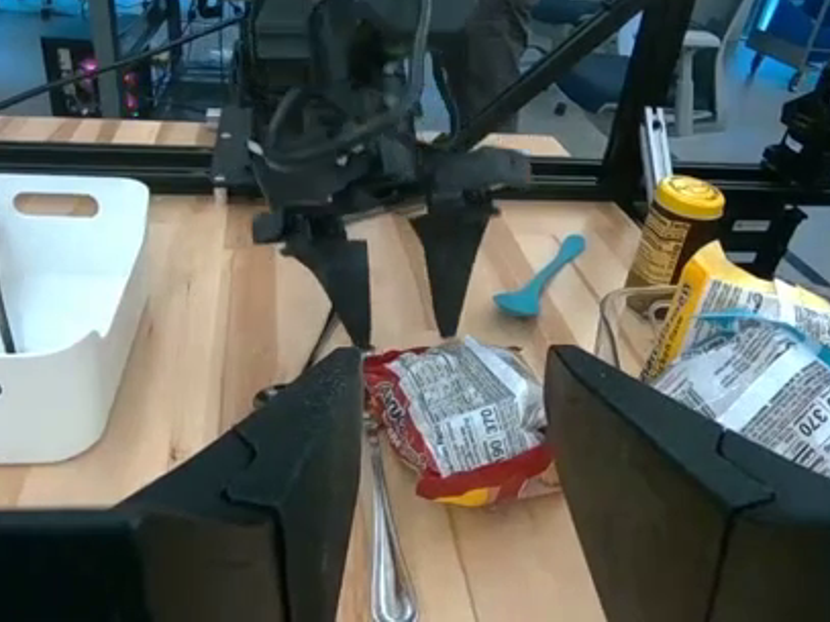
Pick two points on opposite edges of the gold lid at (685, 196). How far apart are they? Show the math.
Physical size ≈ 4.8 cm
Endpoints: (658, 189), (723, 206)
Apparent size = sqrt((723 - 658)^2 + (206 - 189)^2) = 67 px
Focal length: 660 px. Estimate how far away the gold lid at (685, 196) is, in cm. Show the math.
Distance from the camera = focal length * physical size / apparent size = 660 * 4.8 / 67 = 47.3 cm
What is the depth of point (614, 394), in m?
0.085
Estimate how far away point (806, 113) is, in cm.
72.3
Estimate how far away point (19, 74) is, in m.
3.232
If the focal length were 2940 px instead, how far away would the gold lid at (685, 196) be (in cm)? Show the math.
Distance from the camera = focal length * physical size / apparent size = 2940 * 4.8 / 67 = 210.6 cm
